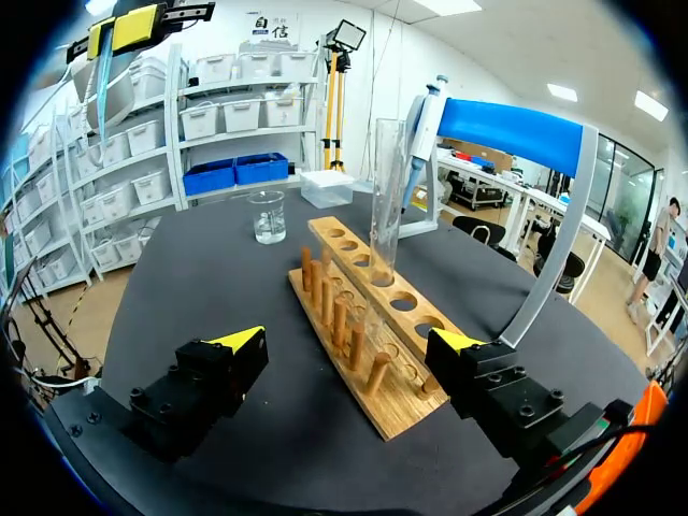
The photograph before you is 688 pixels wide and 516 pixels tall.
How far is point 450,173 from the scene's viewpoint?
295.5 cm

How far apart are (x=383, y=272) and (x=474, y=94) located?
14.438ft

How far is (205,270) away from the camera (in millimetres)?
318

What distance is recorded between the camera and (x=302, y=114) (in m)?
1.837

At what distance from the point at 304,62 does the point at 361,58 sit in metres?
1.022

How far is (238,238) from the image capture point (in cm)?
41.2

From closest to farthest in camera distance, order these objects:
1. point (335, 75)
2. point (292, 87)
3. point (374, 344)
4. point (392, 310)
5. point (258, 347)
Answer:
point (258, 347), point (392, 310), point (374, 344), point (292, 87), point (335, 75)

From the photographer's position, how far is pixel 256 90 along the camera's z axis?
149.0cm

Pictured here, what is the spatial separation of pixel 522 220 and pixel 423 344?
1807 millimetres

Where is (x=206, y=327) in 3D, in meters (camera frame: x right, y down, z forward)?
(-0.172, 0.093, 0.225)

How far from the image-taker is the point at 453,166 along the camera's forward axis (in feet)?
5.693

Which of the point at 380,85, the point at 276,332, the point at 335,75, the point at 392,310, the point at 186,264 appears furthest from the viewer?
the point at 380,85

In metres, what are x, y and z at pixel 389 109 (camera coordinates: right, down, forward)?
(0.506, -1.746, 2.372)

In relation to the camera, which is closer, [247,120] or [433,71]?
[247,120]

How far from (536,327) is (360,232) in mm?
357

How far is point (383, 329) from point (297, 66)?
74.79 inches

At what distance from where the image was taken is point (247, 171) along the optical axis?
59.27 inches

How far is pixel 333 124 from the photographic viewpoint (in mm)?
2074

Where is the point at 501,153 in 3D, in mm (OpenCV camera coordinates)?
(2185, -1395, 2478)

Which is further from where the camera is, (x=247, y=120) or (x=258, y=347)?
(x=247, y=120)

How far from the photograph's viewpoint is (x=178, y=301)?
252 millimetres

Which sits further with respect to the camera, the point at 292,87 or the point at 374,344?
the point at 292,87

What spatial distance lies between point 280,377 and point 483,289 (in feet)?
0.994
